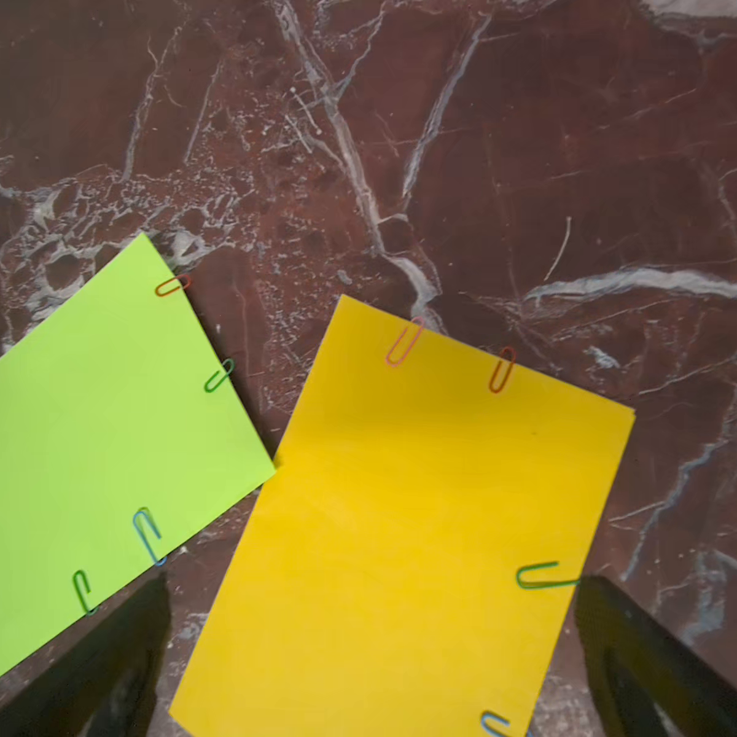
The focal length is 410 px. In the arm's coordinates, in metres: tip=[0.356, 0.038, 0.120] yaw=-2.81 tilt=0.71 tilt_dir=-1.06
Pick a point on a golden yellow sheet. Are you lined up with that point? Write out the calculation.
Golden yellow sheet: pixel (399, 510)
Going straight down, the gripper lands at: (408, 531)
Error right in the image ≈ -0.003 m
Error up in the image ≈ 0.009 m
Image right, in the arm's axes = (cos(yaw), sin(yaw)) = (cos(-2.81), sin(-2.81)) = (-0.946, -0.326)
Image up, in the arm's axes = (-sin(yaw), cos(yaw)) = (0.326, -0.946)
Move = error right × image right + error up × image up = -0.003 × (-0.946, -0.326) + 0.009 × (0.326, -0.946) = (0.006, -0.008) m
Target = tip + move = (0.356, 0.038) + (0.006, -0.008) = (0.362, 0.030) m
Distance to move = √(0.006² + (-0.008)²) = 0.010 m
Lined up (within 0.02 m)? 0.010 < 0.02, so yes
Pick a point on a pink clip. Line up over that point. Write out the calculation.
Pink clip: pixel (405, 342)
Going straight down, the gripper lands at: (408, 531)
Error right in the image ≈ 0.000 m
Error up in the image ≈ 0.087 m
Image right, in the arm's axes = (cos(yaw), sin(yaw)) = (cos(-2.81), sin(-2.81)) = (-0.946, -0.326)
Image up, in the arm's axes = (-sin(yaw), cos(yaw)) = (0.326, -0.946)
Move = error right × image right + error up × image up = 0.000 × (-0.946, -0.326) + 0.087 × (0.326, -0.946) = (0.028, -0.082) m
Target = tip + move = (0.356, 0.038) + (0.028, -0.082) = (0.384, -0.044) m
Distance to move = √(0.028² + (-0.082)²) = 0.087 m
Lined up before the move (within 0.02 m)? 0.087 ≥ 0.02, so no
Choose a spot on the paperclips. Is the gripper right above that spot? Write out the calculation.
Paperclips: pixel (172, 285)
Going straight down, the gripper lands at: (408, 531)
Error right in the image ≈ -0.135 m
Error up in the image ≈ 0.124 m
Image right, in the arm's axes = (cos(yaw), sin(yaw)) = (cos(-2.81), sin(-2.81)) = (-0.946, -0.326)
Image up, in the arm's axes = (-sin(yaw), cos(yaw)) = (0.326, -0.946)
Move = error right × image right + error up × image up = -0.135 × (-0.946, -0.326) + 0.124 × (0.326, -0.946) = (0.168, -0.073) m
Target = tip + move = (0.356, 0.038) + (0.168, -0.073) = (0.524, -0.035) m
Distance to move = √(0.168² + (-0.073)²) = 0.183 m
Lined up (within 0.02 m)? 0.183 ≥ 0.02, so no
